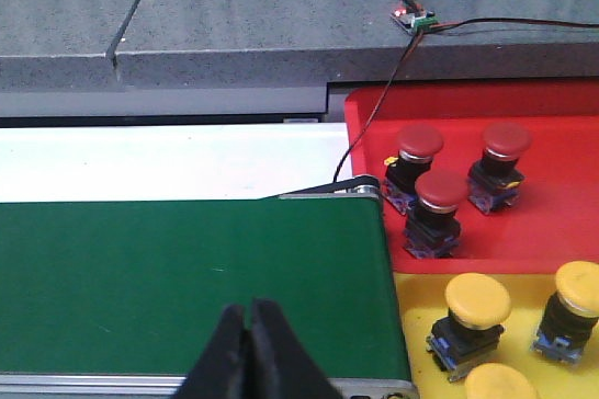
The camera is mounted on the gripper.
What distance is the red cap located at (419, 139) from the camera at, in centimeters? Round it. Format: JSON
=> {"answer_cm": 44}
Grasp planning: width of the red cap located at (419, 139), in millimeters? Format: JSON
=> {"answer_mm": 36}
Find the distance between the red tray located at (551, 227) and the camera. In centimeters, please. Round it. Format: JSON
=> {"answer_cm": 46}
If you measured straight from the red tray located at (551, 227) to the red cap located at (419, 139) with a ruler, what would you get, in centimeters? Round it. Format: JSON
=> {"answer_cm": 14}
